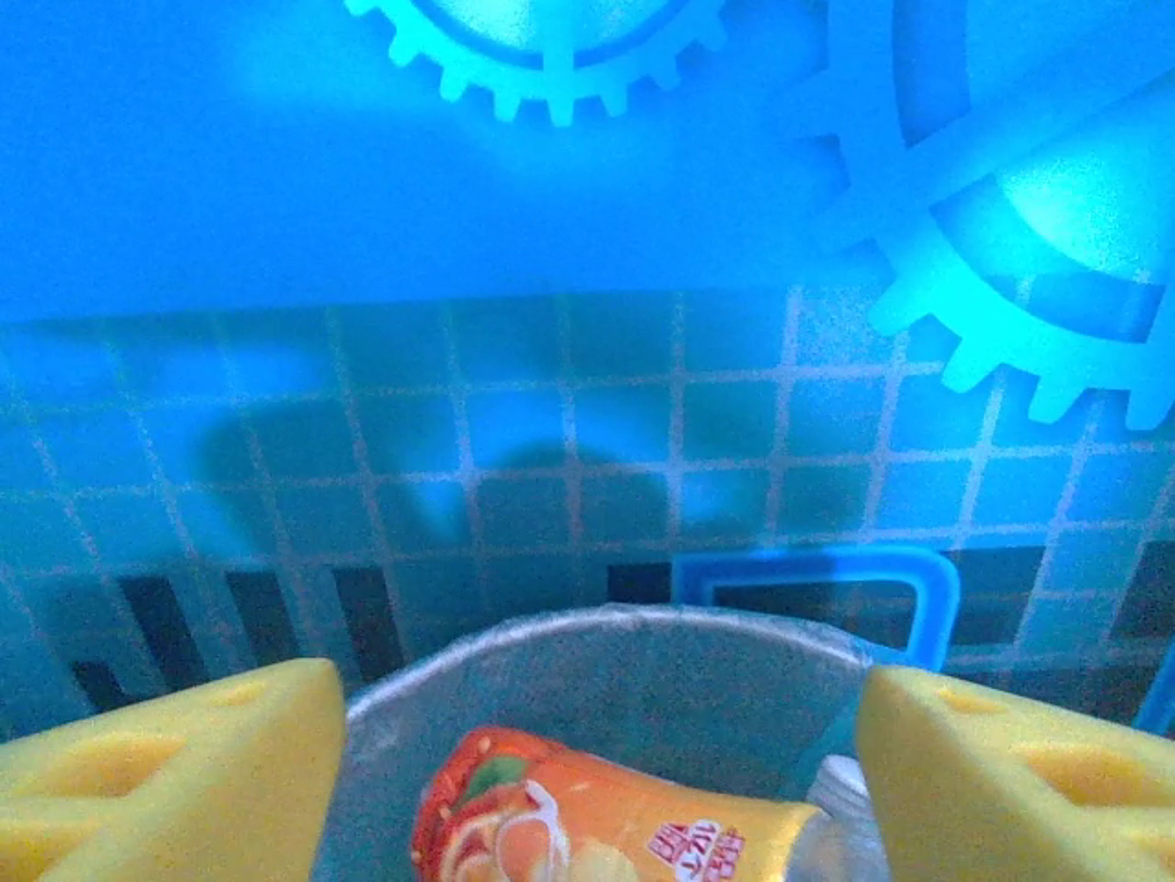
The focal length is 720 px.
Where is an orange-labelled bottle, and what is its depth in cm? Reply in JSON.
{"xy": [606, 818], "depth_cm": 20.3}
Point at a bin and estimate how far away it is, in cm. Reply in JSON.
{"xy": [606, 644], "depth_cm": 26.3}
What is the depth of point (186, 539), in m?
0.27
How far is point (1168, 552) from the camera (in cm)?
28.2
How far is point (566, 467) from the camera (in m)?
0.26
